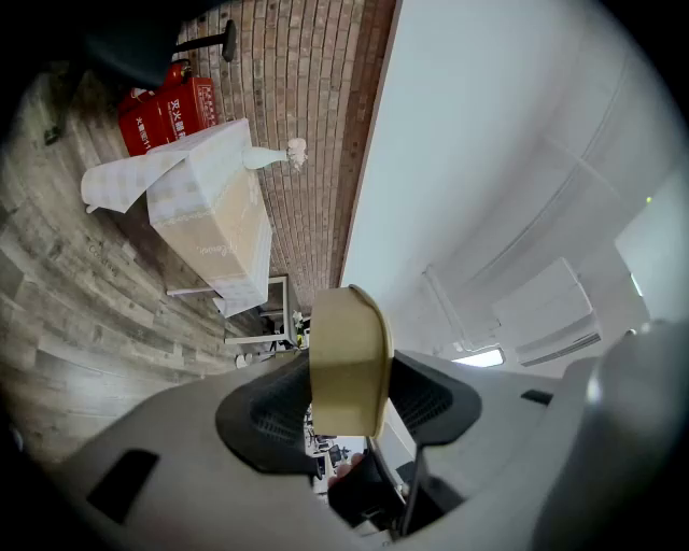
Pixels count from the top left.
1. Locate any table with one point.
(210, 206)
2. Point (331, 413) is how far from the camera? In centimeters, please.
7.7 centimeters
